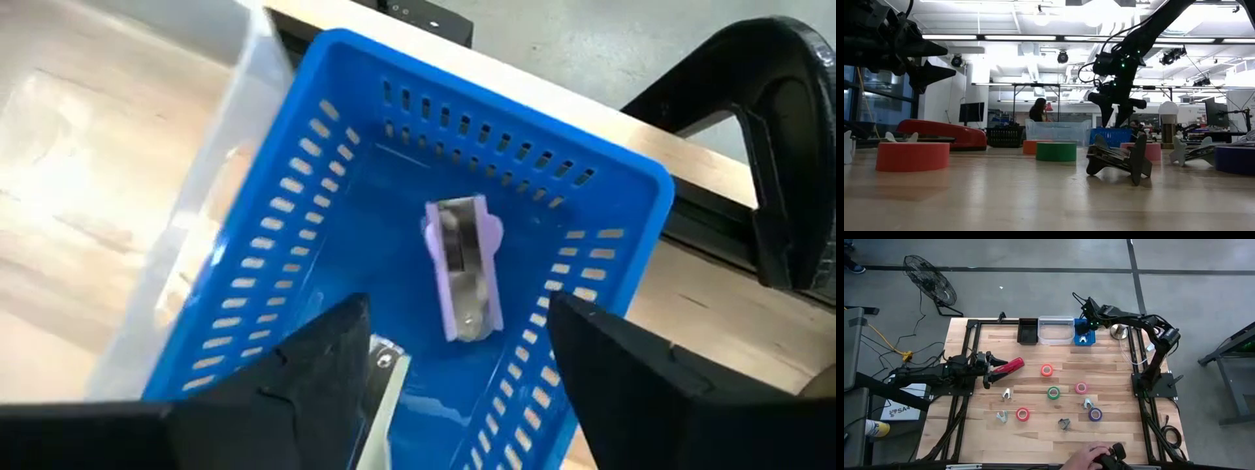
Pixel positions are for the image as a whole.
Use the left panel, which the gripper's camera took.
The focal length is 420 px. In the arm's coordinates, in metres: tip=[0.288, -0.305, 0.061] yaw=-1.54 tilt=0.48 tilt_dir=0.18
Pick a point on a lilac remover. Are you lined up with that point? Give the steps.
Lilac remover: pixel (460, 267)
Spot straight below the gripper: (463, 300)
Error right in the picture: about -0.002 m
Error up in the picture: about 0.012 m
Picture right, in the arm's axes = (cos(yaw), sin(yaw)) = (cos(-1.54), sin(-1.54)) = (0.031, -1.000)
Picture up, in the arm's axes = (-sin(yaw), cos(yaw)) = (1.000, 0.031)
Move = error right * picture right + error up * picture up = -0.002 * (0.031, -1.000) + 0.012 * (1.000, 0.031) = (0.012, 0.002) m
Target = tip + move = (0.288, -0.305) + (0.012, 0.002) = (0.300, -0.303) m
Length of the move = sqrt(0.012^2 + 0.002^2) = 0.012 m
Lined up (within 0.02 m)? 0.012 < 0.02, so yes
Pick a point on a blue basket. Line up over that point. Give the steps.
Blue basket: pixel (590, 170)
Spot straight below the gripper: (463, 300)
Error right in the picture: about 0.038 m
Error up in the picture: about 0.041 m
Picture right, in the arm's axes = (cos(yaw), sin(yaw)) = (cos(-1.54), sin(-1.54)) = (0.031, -1.000)
Picture up, in the arm's axes = (-sin(yaw), cos(yaw)) = (1.000, 0.031)
Move = error right * picture right + error up * picture up = 0.038 * (0.031, -1.000) + 0.041 * (1.000, 0.031) = (0.042, -0.037) m
Target = tip + move = (0.288, -0.305) + (0.042, -0.037) = (0.330, -0.342) m
Length of the move = sqrt(0.042^2 + (-0.037)^2) = 0.056 m
Already lined up (within 0.02 m)? 0.056 >= 0.02, so no
